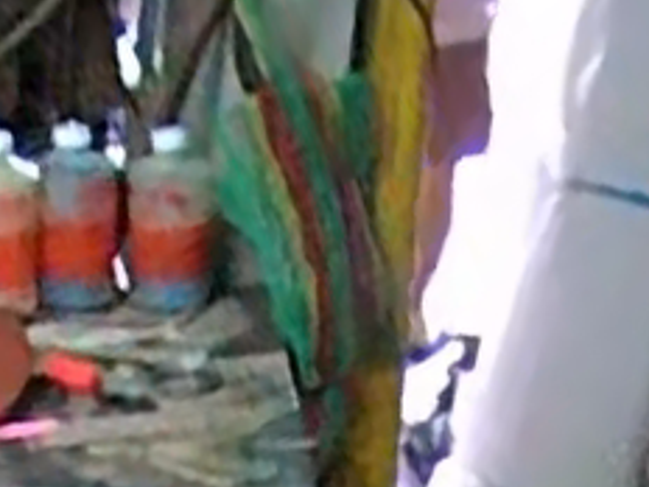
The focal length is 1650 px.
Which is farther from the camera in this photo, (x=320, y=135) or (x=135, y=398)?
(x=320, y=135)

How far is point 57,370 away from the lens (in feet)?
4.16

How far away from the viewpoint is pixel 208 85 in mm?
1451

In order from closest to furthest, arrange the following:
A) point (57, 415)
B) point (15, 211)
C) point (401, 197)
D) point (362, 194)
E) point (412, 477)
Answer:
point (57, 415), point (15, 211), point (362, 194), point (401, 197), point (412, 477)

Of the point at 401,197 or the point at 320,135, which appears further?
the point at 401,197

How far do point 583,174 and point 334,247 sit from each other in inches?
40.21

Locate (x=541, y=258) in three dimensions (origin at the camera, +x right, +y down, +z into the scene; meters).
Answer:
(0.313, 0.022, 2.393)

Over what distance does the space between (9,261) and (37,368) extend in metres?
0.21

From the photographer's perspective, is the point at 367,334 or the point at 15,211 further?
the point at 367,334

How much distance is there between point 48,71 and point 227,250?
602 mm

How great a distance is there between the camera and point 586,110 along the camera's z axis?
7.834ft

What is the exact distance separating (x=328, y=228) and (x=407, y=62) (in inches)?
8.90

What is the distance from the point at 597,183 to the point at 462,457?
0.46 metres

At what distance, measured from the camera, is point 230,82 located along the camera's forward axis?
147.6 cm

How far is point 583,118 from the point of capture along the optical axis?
2.39 m

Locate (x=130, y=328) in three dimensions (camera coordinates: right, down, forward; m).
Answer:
(-0.162, 0.071, 1.381)

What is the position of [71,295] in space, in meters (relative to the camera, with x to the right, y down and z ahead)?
(-0.222, 0.045, 1.447)

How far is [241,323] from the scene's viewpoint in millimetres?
1407

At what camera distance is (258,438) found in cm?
117.4

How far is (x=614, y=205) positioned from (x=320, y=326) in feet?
3.68

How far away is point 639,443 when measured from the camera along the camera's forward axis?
252.2cm

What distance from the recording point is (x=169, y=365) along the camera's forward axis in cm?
131.7

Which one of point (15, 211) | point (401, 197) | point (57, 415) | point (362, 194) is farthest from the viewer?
point (401, 197)
